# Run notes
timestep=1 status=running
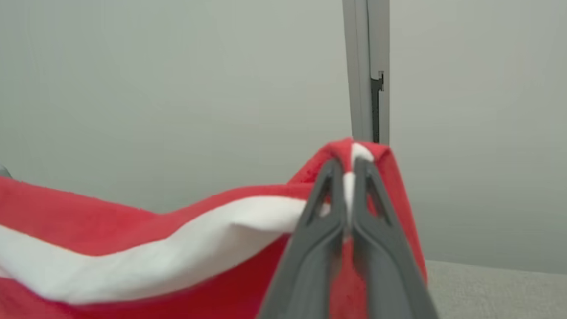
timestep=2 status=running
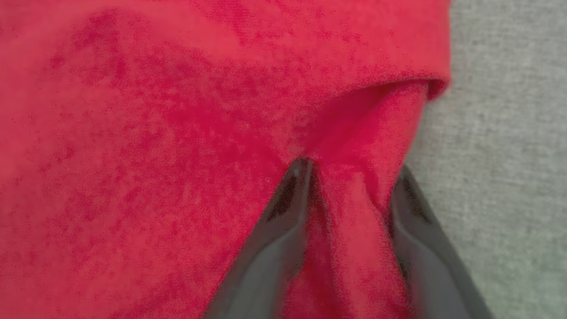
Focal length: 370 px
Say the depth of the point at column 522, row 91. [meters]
0.090 metres
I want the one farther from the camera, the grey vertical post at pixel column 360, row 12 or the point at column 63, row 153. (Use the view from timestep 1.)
the point at column 63, row 153
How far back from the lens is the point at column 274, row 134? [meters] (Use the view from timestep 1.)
0.708 metres
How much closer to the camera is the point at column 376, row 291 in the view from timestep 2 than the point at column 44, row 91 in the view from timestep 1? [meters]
0.810 metres
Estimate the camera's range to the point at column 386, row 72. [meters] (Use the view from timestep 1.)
0.562 metres
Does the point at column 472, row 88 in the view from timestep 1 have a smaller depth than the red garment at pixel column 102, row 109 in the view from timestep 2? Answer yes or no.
no
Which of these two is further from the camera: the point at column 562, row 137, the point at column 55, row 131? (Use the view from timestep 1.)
the point at column 55, row 131
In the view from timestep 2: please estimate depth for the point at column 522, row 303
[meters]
0.078 metres
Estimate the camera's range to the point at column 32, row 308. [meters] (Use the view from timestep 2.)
0.111 metres
